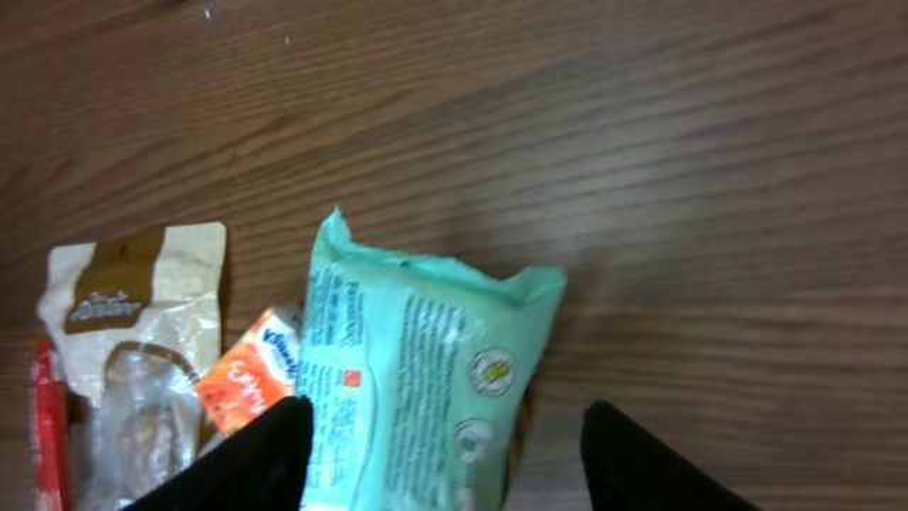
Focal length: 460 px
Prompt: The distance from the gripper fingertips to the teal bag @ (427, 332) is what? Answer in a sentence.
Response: The gap from the gripper tips to the teal bag is around 3.2 centimeters.

